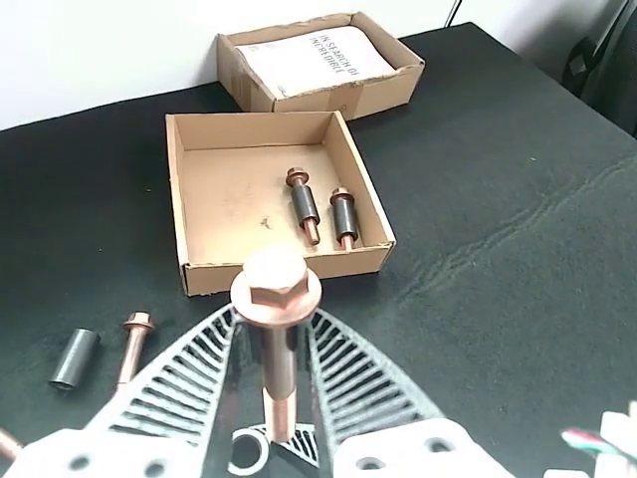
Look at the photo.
Prompt: How far away does the copper bolt near (275,290) sit from the point where this was shot?
1) 10.4 cm
2) 4.8 cm
3) 2.2 cm
Response: 1

Prompt: Verify: the cardboard box near (231,219) has smaller depth from the camera than the spot at (374,449).
1) No
2) Yes
Response: 1

Prompt: Need depth of the spot at (70,85) from the camera.
1) 18.9 cm
2) 9.0 cm
3) 39.7 cm
4) 4.3 cm
Response: 3

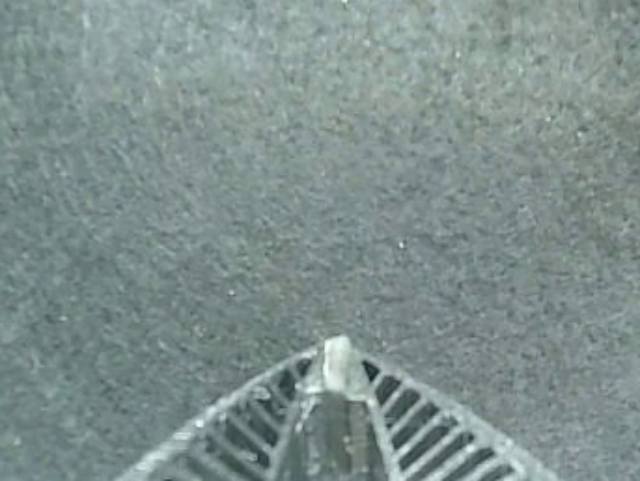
Prompt: How far away does the spot at (528,260) sit from the point where this was shot?
1) 13.5 cm
2) 26.8 cm
Response: 1

Prompt: Need depth of the spot at (536,429) from the camera.
1) 9.2 cm
2) 13.1 cm
Response: 2

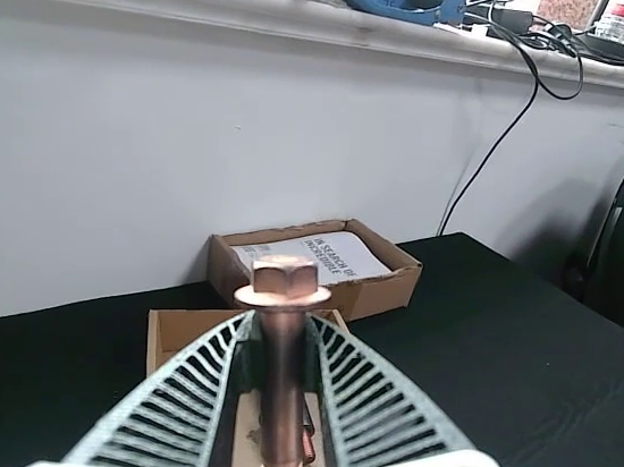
Prompt: How far away does the white wall near (106,144) sit from the point where this was shot?
1) 39.4 cm
2) 18.2 cm
Response: 1

Prompt: Need depth of the spot at (523,348) from the camera.
1) 84.6 cm
2) 56.2 cm
Response: 2

